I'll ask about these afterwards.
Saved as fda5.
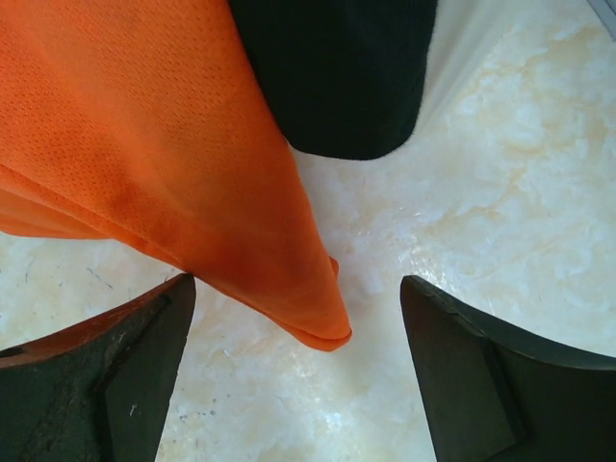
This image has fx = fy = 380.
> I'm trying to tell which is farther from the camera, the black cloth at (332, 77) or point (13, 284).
Point (13, 284).
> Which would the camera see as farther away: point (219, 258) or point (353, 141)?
Point (219, 258).
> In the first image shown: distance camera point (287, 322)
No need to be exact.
17 centimeters.
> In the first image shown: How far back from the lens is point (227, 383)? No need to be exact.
24 centimeters.
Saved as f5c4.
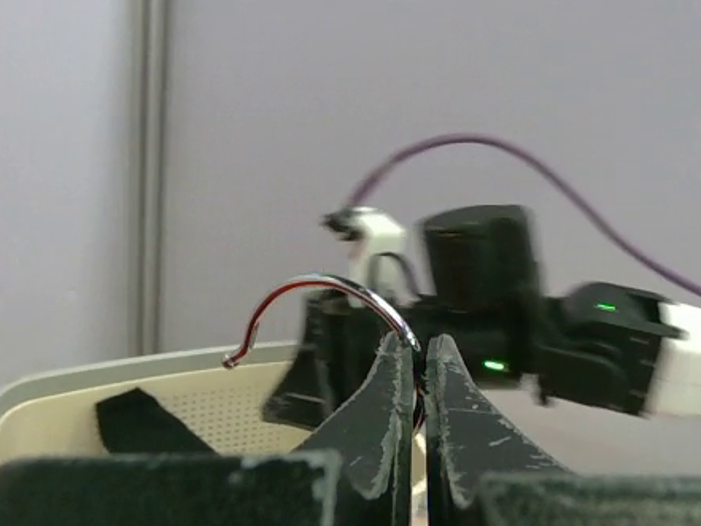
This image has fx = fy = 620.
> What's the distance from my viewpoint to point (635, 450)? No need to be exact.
71 centimeters.
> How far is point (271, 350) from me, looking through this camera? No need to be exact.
73 centimeters.
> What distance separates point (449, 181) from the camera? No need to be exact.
69 centimeters.
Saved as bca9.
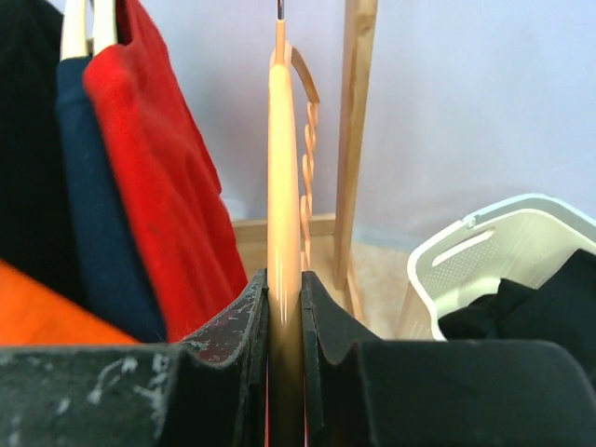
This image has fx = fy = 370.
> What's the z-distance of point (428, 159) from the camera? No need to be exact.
58 centimeters.
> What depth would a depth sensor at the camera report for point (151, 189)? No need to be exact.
17 centimeters.
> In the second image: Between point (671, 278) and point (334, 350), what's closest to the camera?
Point (334, 350).
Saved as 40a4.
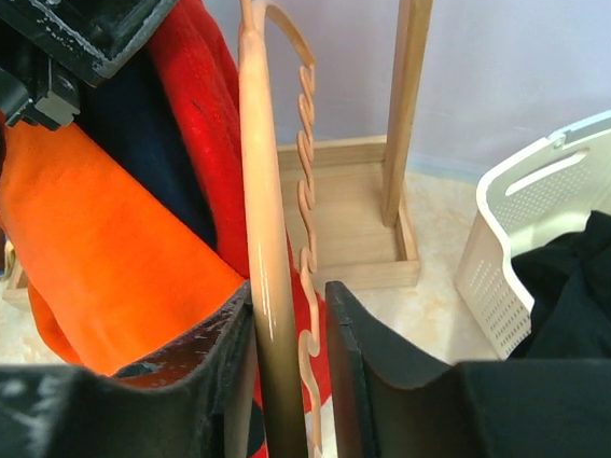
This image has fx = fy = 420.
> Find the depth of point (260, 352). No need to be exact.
11 centimeters.
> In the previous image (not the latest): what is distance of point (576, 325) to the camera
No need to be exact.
44 centimeters.
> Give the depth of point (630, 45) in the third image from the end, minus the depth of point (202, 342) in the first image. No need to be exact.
33 centimeters.
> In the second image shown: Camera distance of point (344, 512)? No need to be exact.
4 centimeters.
